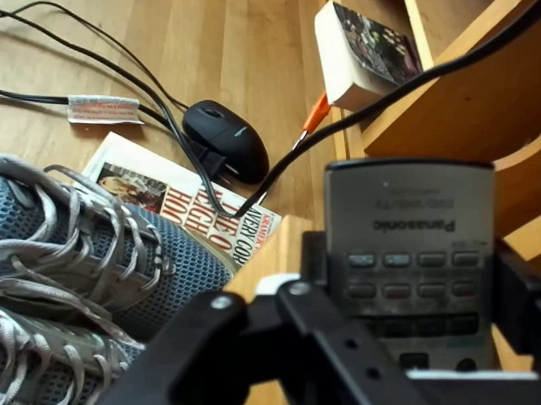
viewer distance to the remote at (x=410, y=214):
14.2 centimetres
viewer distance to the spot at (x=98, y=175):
43.2 centimetres
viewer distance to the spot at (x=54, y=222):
29.0 centimetres
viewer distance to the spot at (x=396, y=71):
40.4 centimetres
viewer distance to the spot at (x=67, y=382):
27.3 centimetres
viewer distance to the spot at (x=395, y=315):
14.3 centimetres
